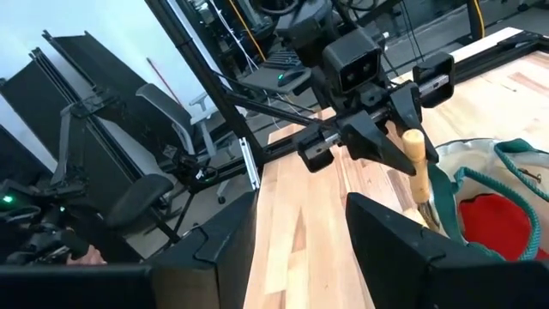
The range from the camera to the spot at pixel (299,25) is 0.30 metres.
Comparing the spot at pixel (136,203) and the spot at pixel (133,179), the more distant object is the spot at pixel (133,179).
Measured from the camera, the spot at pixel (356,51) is 0.27 metres away.
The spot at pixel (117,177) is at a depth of 2.53 metres.
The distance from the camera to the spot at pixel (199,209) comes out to 2.59 metres.
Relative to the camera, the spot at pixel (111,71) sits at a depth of 2.75 metres.
